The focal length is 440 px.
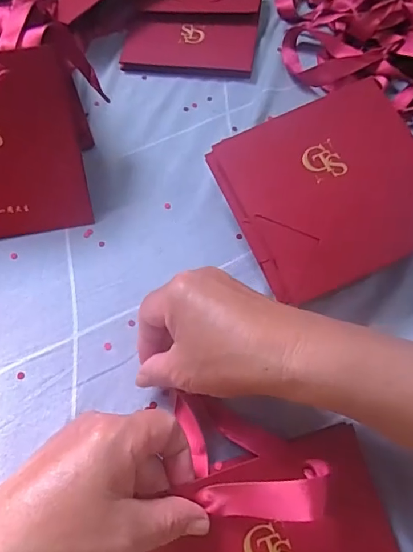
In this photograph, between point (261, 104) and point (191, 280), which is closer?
point (191, 280)

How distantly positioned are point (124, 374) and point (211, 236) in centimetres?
13.4

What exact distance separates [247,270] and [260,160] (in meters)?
0.086

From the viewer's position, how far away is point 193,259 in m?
0.364

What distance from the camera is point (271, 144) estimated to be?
0.335 m

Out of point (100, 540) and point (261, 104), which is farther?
point (261, 104)

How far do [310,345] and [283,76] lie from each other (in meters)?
0.332

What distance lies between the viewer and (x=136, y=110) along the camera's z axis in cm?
44.2

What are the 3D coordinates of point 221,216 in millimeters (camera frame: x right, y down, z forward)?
(12, -51, 378)

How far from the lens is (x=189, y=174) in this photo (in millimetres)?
400

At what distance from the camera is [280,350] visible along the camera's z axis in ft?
0.739

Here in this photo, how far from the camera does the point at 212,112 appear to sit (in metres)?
0.437

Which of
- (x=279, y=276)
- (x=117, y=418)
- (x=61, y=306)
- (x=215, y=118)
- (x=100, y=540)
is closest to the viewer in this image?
(x=100, y=540)

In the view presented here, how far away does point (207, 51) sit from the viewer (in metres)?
0.468

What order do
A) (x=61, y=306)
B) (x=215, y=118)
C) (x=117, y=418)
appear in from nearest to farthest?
1. (x=117, y=418)
2. (x=61, y=306)
3. (x=215, y=118)

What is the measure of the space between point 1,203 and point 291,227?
239 millimetres

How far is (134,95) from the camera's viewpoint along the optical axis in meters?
0.452

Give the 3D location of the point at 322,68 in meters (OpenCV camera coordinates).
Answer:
(0.116, -0.206, 0.438)

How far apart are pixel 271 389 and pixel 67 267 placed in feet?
0.689

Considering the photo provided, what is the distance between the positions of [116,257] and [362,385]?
22.1 centimetres

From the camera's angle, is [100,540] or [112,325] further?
[112,325]

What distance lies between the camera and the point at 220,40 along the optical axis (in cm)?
47.1

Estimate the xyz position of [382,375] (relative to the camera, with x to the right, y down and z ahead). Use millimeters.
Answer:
(84, 48, 213)
